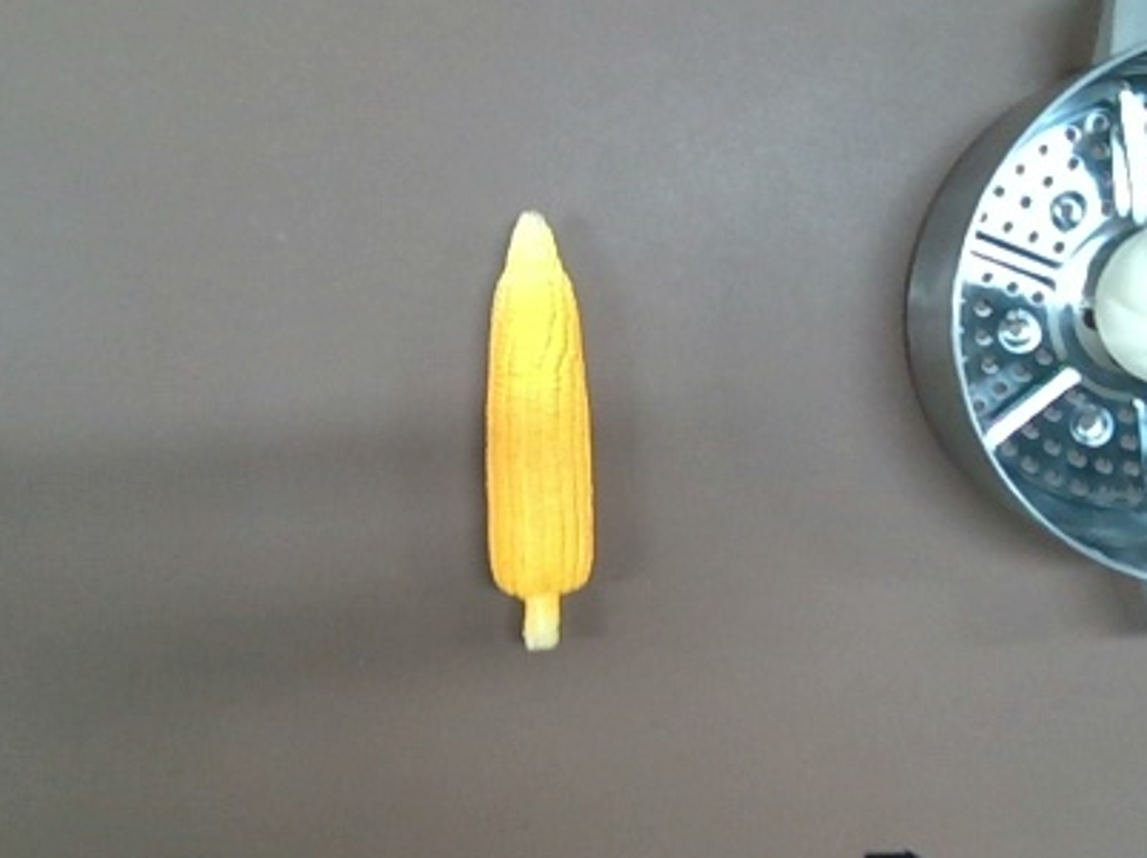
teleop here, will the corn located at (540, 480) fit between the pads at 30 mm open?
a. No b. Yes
a. No
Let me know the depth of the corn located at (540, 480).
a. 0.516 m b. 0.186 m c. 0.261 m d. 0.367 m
a. 0.516 m
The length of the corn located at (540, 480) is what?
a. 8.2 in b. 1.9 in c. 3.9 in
a. 8.2 in
